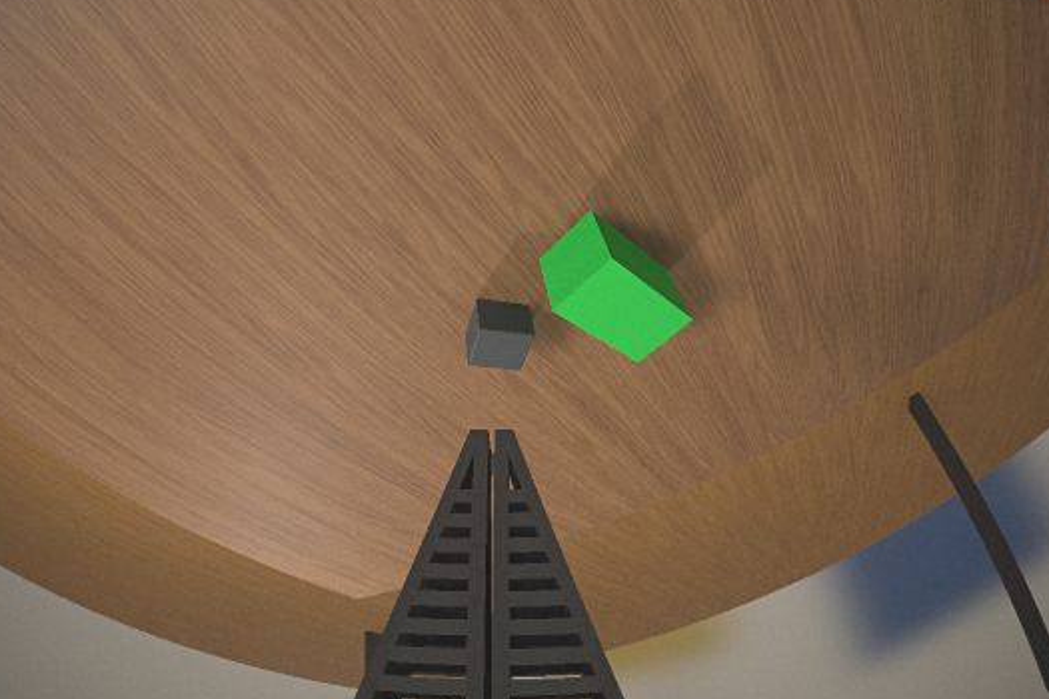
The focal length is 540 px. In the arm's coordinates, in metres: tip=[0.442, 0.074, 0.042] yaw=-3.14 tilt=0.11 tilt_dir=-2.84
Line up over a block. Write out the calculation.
Block: pixel (612, 288)
Spot straight below the gripper: (465, 176)
Error right in the picture ≈ 0.062 m
Error up in the picture ≈ -0.041 m
Picture right, in the arm's axes = (cos(yaw), sin(yaw)) = (cos(-3.14), sin(-3.14)) = (-1.000, -0.002)
Picture up, in the arm's axes = (-sin(yaw), cos(yaw)) = (0.002, -1.000)
Move = error right × picture right + error up × picture up = 0.062 × (-1.000, -0.002) + (-0.041) × (0.002, -1.000) = (-0.062, 0.041) m
Target = tip + move = (0.442, 0.074) + (-0.062, 0.041) = (0.380, 0.115) m
Length of the move = √((-0.062)² + 0.041²) = 0.074 m
Already lined up (within 0.02 m)? 0.074 ≥ 0.02, so no
